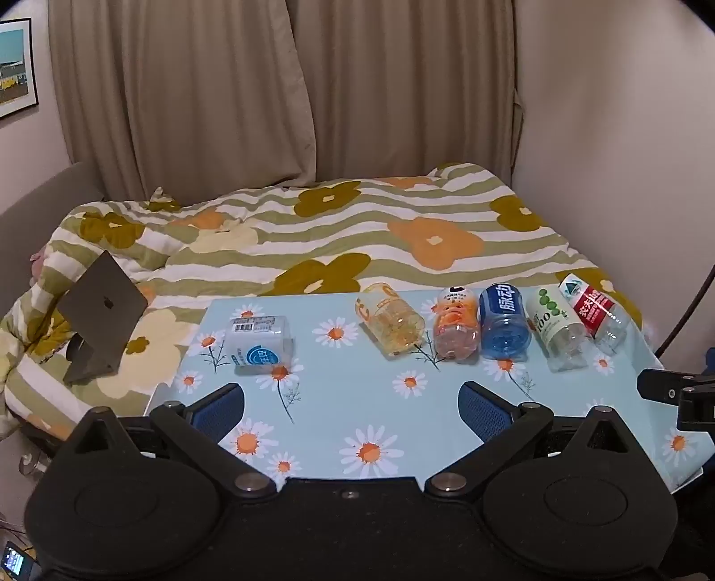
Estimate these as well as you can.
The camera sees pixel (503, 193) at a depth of 114.0 centimeters.
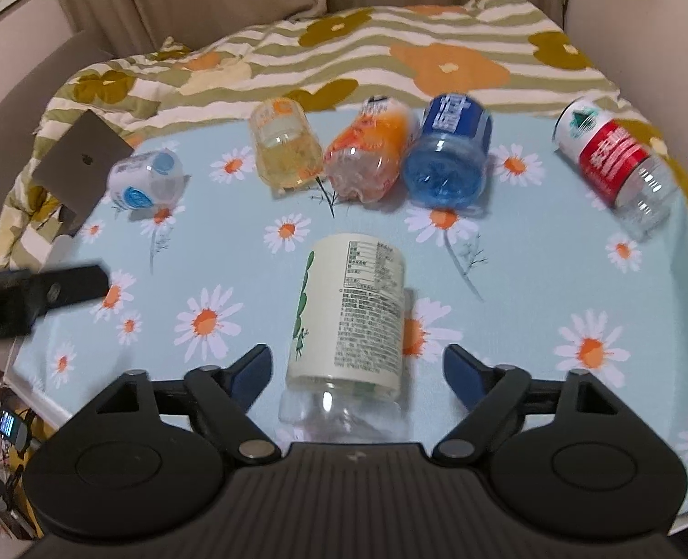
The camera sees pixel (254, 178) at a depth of 32.0 centimeters.
